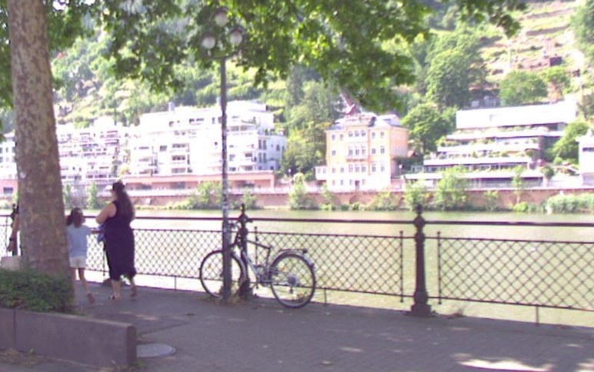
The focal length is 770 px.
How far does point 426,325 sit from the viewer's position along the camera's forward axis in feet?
30.1

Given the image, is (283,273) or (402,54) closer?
(283,273)

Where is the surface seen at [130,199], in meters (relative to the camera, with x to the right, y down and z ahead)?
(-2.32, 0.19, 10.59)

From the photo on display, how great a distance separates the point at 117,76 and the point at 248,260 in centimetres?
500

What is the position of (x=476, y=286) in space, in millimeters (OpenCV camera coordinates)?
(1970, 1111, 9467)

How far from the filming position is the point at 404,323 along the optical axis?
916 centimetres

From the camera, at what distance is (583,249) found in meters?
8.89

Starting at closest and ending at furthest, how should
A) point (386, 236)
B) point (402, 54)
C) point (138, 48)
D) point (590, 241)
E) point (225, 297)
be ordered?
point (590, 241) < point (386, 236) < point (225, 297) < point (402, 54) < point (138, 48)

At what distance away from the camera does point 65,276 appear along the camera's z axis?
7.87 m

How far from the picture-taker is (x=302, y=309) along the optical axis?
10083mm

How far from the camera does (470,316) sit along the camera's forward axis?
9.47 meters

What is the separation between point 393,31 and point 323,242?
4.01m

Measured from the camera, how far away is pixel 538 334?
8.59 metres

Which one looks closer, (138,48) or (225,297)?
(225,297)

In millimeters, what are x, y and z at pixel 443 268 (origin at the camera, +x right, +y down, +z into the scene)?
(1627, 935, 9546)

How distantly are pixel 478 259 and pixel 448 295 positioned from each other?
512 mm

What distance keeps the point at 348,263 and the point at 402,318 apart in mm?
1101

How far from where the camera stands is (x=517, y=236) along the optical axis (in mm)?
9292

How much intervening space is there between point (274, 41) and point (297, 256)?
12.3ft

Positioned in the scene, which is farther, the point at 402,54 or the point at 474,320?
the point at 402,54

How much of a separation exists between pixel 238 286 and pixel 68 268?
8.85 ft

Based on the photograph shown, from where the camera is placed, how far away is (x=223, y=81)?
10.5 m

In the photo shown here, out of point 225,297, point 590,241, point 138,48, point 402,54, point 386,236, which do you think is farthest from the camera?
point 138,48
